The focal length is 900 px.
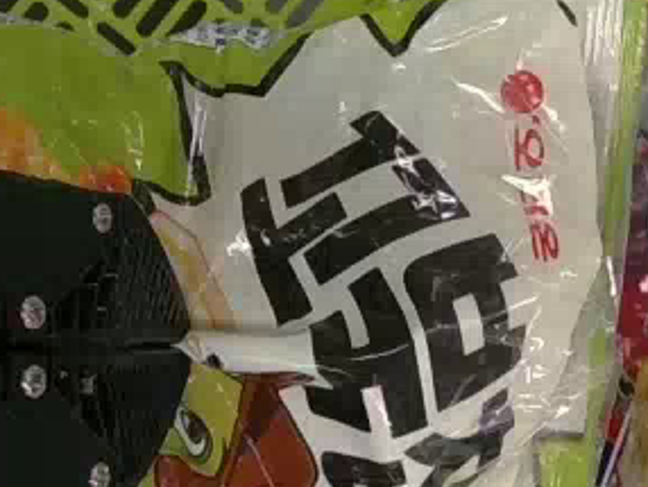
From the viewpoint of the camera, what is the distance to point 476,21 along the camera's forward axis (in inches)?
8.34

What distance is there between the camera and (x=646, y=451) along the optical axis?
514 millimetres

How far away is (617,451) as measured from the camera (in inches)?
21.60

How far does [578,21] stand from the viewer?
0.206m

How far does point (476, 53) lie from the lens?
210 millimetres

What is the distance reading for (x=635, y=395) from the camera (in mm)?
546

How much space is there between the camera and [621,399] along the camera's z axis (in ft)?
1.839

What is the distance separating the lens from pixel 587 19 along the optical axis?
20.6 cm
